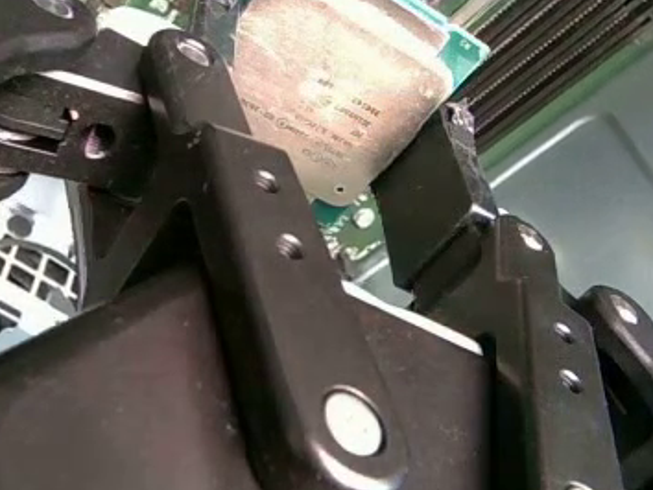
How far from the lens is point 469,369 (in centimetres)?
9.7

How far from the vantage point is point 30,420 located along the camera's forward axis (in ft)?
0.195

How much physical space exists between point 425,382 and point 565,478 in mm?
19

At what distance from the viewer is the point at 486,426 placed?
9.0cm

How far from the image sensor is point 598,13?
237 mm

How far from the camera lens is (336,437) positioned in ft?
0.217

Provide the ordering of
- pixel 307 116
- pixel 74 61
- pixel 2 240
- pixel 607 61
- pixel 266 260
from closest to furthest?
pixel 266 260 < pixel 74 61 < pixel 307 116 < pixel 607 61 < pixel 2 240

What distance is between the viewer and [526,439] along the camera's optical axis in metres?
0.083

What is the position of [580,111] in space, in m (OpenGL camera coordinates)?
(0.086, 0.046, -0.255)

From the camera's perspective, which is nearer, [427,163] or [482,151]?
[427,163]

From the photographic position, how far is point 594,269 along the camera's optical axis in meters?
0.218

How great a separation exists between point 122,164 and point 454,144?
0.066 meters

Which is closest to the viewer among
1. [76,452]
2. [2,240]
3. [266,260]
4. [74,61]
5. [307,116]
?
[76,452]

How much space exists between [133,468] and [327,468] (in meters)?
0.017

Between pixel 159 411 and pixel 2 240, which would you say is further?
pixel 2 240

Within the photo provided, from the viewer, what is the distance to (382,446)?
6.9cm

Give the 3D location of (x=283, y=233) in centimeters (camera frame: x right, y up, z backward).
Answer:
(-0.5, 0.1, -8.6)

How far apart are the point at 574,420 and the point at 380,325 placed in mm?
25

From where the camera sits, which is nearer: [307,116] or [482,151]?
[307,116]

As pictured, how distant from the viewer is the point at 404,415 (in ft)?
0.271

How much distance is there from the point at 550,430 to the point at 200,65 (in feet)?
0.243

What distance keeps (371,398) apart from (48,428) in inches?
1.20

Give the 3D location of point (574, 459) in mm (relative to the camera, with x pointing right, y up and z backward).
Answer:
(27, -24, -83)
